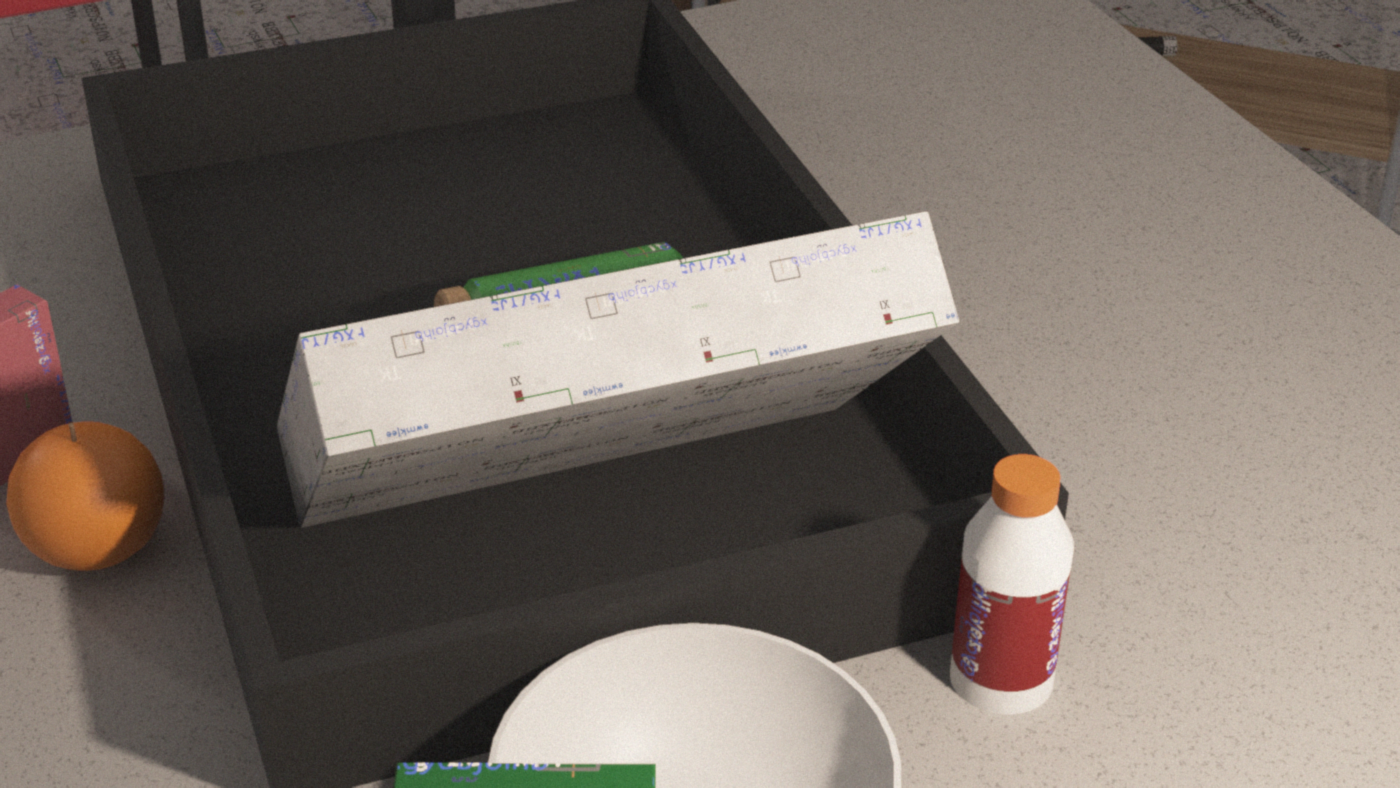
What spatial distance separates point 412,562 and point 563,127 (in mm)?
465

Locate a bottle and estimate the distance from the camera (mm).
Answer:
[1012, 591], 971 mm

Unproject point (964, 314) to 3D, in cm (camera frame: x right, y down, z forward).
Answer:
(16.2, -4.9, 129.3)

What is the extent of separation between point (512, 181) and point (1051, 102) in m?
0.396

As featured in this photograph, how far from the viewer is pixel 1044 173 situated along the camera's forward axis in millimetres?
1431

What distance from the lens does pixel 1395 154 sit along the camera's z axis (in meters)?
2.510

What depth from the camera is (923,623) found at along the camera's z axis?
1.052 meters

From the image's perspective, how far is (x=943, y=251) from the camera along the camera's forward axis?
1351 millimetres

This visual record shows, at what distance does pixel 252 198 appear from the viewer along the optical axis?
1392 mm

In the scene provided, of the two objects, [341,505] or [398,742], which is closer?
[398,742]

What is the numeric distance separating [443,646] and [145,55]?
7.108 feet

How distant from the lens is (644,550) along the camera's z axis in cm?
110.9

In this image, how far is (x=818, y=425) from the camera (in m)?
1.197

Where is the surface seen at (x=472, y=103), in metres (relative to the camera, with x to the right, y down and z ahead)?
(-0.159, -0.202, 1.471)

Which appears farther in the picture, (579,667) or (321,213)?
(321,213)

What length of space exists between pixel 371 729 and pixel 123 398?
350mm

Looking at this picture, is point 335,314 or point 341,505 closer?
point 341,505

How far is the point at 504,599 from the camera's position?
1.077 metres
